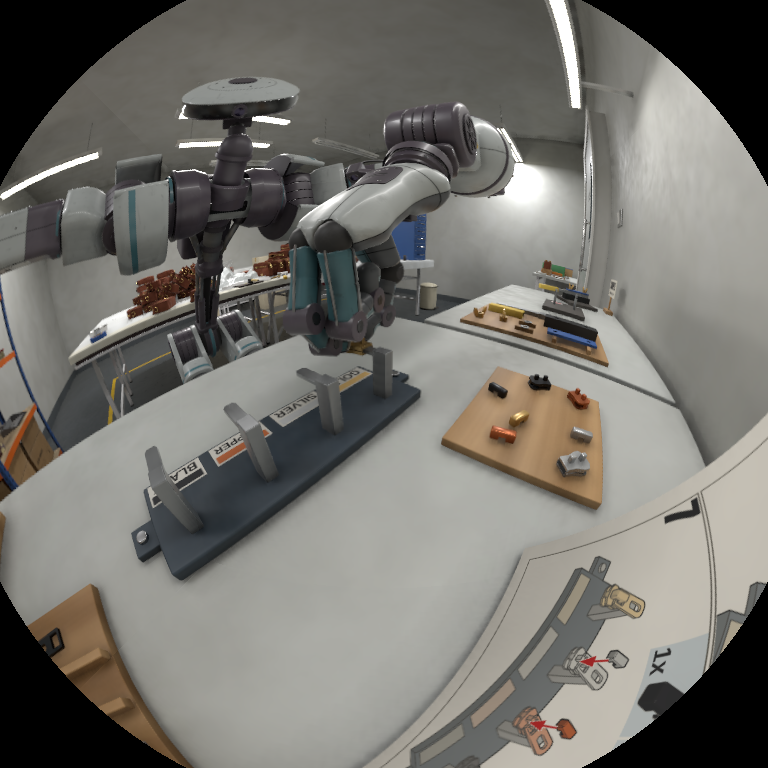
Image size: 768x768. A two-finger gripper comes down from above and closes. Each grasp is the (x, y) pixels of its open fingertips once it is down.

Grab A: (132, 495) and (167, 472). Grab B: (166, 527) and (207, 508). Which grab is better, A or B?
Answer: B

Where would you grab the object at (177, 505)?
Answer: [[163, 524], [206, 497]]

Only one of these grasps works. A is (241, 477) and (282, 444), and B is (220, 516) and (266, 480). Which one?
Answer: A

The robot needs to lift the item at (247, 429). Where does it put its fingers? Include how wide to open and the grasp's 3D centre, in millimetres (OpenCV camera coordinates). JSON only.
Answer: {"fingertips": [[232, 463], [273, 438]], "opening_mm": 33, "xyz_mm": [-84, 43, 149]}

